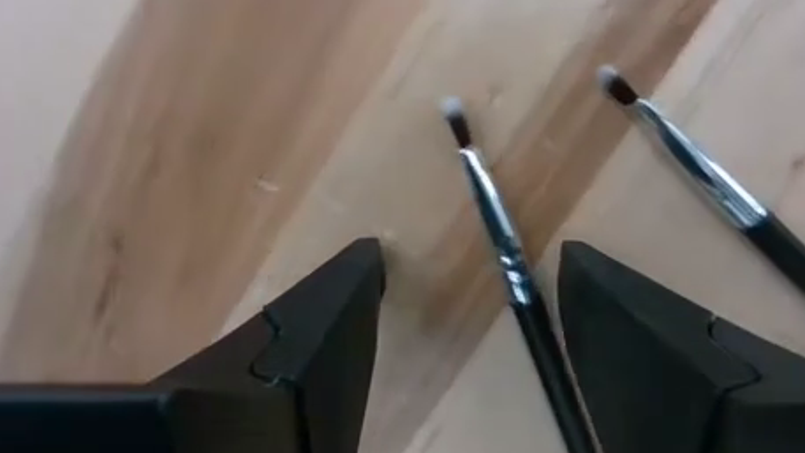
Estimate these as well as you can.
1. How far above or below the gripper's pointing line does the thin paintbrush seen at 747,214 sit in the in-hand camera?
Jog 0.018 meters up.
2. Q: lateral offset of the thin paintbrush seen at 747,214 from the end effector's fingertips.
It comes to 0.045 meters right.
